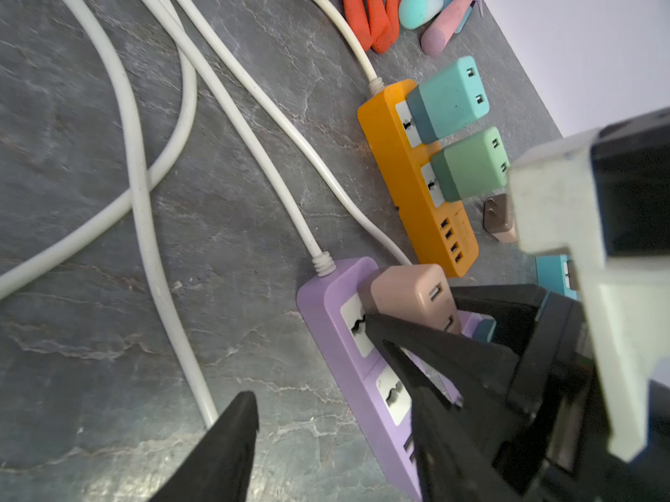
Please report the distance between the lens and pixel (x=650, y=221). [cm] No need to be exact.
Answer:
7 cm
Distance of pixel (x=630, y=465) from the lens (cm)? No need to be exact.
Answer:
9 cm
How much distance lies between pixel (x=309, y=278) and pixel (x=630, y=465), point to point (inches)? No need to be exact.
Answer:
6 in
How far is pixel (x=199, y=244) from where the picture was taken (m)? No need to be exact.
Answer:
0.15 m
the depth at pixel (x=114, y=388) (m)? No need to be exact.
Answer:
0.12 m
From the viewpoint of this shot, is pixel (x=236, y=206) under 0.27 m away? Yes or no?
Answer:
Yes
